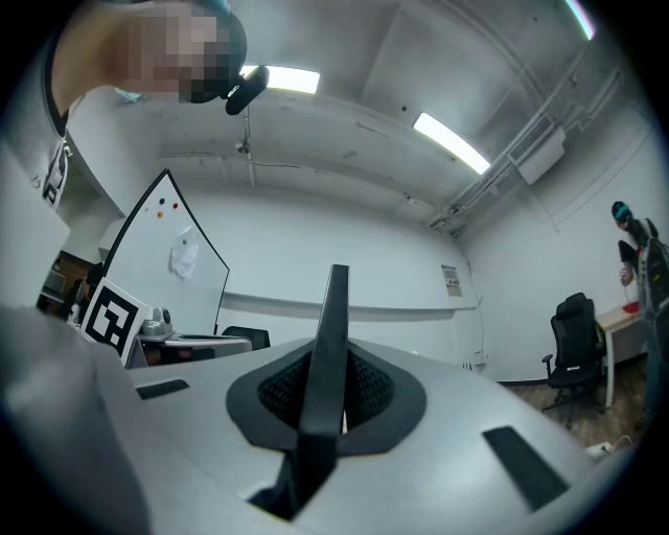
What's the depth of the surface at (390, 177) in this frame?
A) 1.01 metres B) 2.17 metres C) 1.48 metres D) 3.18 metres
B) 2.17 metres
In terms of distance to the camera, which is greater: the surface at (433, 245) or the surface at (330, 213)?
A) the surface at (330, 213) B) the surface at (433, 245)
B) the surface at (433, 245)
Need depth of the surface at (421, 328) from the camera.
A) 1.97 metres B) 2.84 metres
A) 1.97 metres
